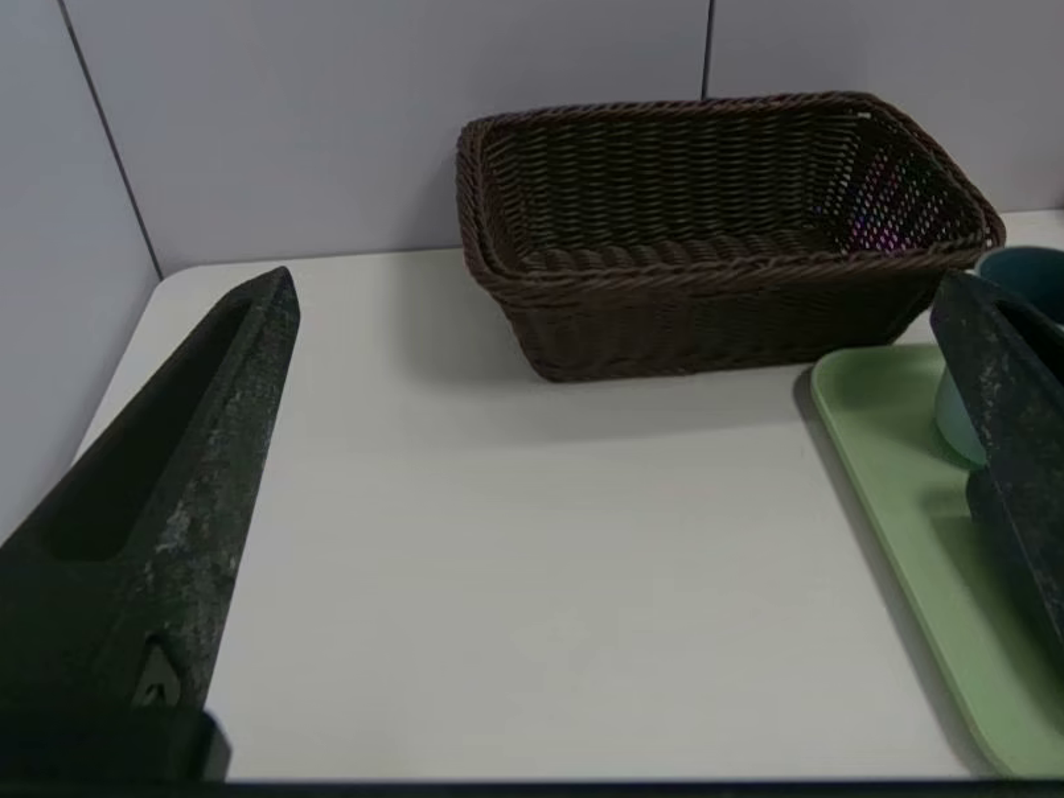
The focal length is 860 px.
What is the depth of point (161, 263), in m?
0.633
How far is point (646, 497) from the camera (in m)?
0.448
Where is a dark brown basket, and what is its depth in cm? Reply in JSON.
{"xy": [706, 230], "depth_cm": 62.1}
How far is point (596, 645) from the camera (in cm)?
38.2
